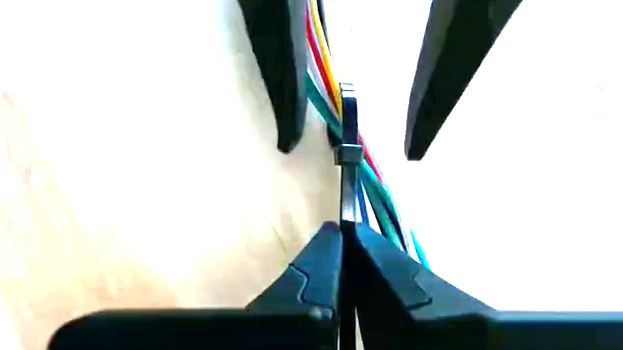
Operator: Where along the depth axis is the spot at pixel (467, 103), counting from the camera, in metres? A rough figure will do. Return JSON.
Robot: {"estimate_m": 0.13}
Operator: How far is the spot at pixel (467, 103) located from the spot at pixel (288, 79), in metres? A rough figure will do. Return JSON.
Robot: {"estimate_m": 0.08}
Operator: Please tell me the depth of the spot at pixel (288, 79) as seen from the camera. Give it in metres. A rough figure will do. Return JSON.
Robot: {"estimate_m": 0.09}
